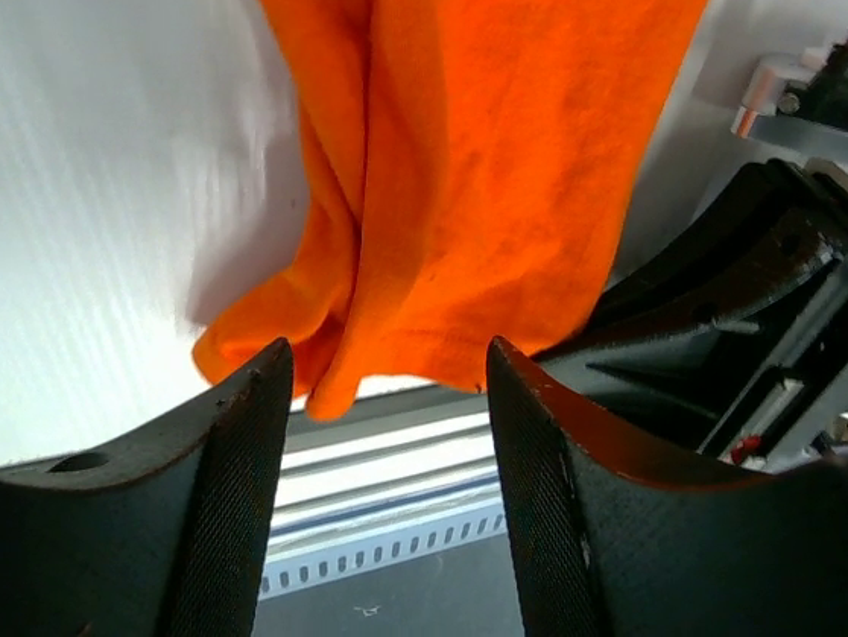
Along the gripper's pointing direction, the orange cloth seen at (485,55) lies ahead of the fingertips by 7 centimeters.
Horizontally, the orange cloth is offset from the gripper to the right.
